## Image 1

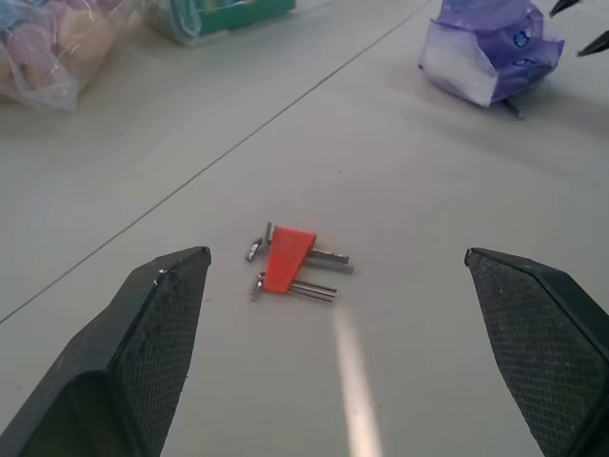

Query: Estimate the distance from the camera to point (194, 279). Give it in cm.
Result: About 9.0 cm
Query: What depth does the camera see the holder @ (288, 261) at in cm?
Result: About 24.2 cm
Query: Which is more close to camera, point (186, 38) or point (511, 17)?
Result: Point (511, 17)
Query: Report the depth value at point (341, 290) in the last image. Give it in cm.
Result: About 23.3 cm
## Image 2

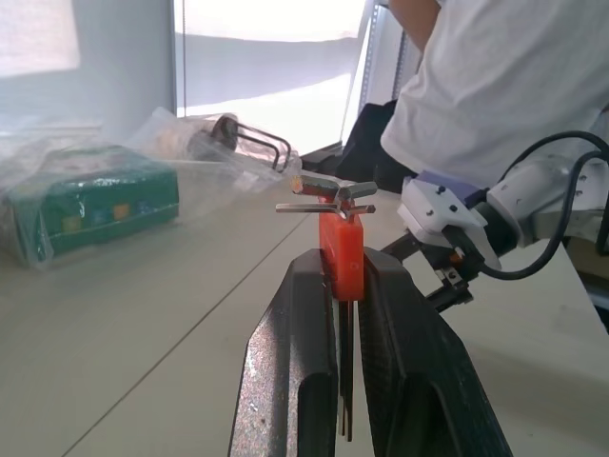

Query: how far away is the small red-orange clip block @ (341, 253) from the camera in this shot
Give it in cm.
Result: About 8.2 cm
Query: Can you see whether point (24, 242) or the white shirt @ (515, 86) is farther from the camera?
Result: The white shirt @ (515, 86)
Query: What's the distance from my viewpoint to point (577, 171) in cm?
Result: About 27.0 cm
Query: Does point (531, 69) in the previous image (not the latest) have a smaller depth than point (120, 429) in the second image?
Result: No
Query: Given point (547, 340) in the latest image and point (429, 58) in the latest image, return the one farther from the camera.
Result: Point (429, 58) in the latest image
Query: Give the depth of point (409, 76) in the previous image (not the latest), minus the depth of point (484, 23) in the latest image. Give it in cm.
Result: -21.7 cm
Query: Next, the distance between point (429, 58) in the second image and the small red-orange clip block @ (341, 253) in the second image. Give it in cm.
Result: About 76.4 cm
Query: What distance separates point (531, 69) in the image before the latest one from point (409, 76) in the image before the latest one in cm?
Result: About 11.8 cm
